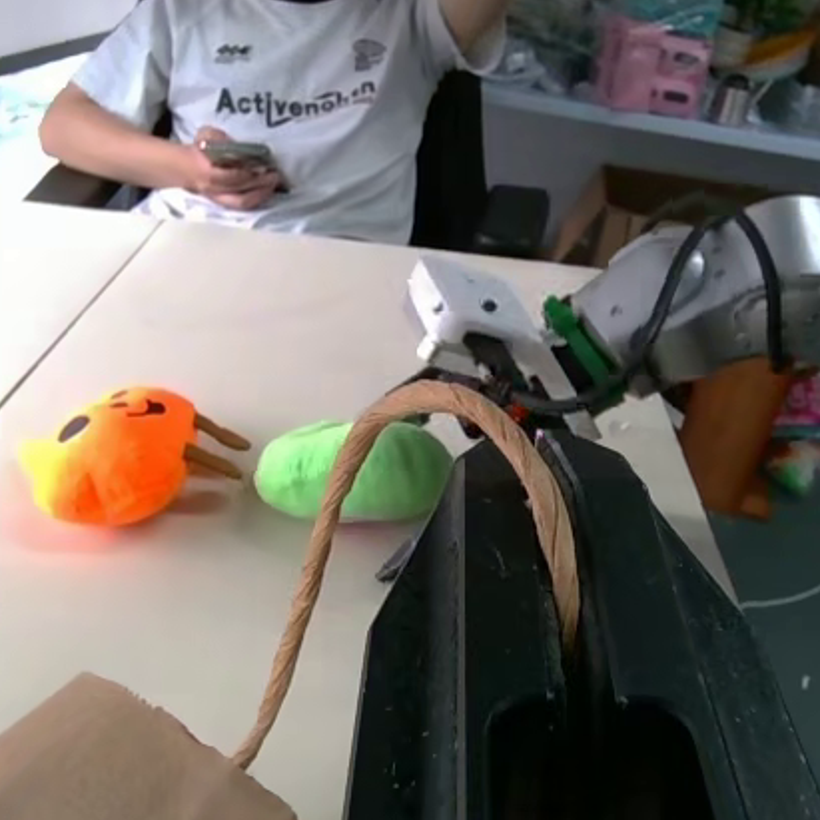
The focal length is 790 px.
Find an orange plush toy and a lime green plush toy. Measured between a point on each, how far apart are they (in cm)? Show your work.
Orange plush toy: pixel (114, 467), depth ≈ 33.9 cm
Lime green plush toy: pixel (402, 477), depth ≈ 34.2 cm
Offset in the image plane ≈ 12.4 cm
Depth offset = 34.2 - 33.9 = 0.3 cm
Distance = sqrt(offset in the image plane^2 + depth offset^2) = sqrt(12.4^2 + 0.3^2) = 12.4 cm
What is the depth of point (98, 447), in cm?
34.0
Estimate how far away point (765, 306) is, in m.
0.322
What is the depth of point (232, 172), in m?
0.899
